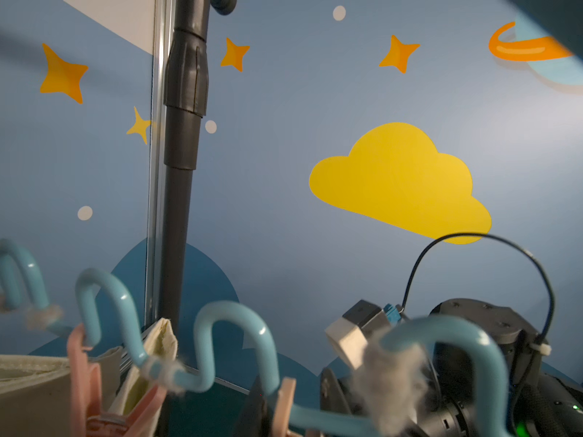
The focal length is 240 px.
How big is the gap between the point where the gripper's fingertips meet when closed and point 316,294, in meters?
0.467

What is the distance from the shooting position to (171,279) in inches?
9.23

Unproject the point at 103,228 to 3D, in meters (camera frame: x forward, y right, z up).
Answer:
(0.458, -0.351, -0.019)

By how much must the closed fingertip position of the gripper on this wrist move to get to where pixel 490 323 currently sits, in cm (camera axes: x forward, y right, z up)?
(11.8, 17.6, -2.9)

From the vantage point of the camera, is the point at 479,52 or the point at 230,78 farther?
the point at 230,78

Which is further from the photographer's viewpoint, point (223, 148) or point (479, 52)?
point (223, 148)

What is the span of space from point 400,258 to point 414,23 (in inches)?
14.59

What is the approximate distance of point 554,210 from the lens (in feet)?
1.352

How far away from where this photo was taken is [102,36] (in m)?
0.385

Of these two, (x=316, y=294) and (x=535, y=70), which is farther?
(x=316, y=294)

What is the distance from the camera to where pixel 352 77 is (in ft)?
1.440

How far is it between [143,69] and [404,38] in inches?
17.85

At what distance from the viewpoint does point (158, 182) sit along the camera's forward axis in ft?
1.801

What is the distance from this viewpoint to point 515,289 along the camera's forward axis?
0.450m

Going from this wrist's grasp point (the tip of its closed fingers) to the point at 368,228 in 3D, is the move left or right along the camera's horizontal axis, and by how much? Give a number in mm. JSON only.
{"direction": "right", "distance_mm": 152}

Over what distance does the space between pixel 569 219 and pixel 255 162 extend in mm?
558

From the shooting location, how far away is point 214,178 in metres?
0.536

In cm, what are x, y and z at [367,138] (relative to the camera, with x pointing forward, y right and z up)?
(45.3, 13.7, 13.3)

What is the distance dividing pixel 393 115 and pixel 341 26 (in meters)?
0.161

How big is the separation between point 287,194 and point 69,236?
378 millimetres

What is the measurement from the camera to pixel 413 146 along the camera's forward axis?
0.439 m

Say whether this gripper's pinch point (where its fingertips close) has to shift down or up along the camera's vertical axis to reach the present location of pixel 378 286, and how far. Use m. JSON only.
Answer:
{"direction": "down", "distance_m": 0.079}

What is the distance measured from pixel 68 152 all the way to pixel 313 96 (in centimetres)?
39.8

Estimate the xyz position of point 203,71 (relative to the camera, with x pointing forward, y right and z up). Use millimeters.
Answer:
(195, -67, 103)

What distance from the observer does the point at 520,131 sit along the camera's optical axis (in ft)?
1.317
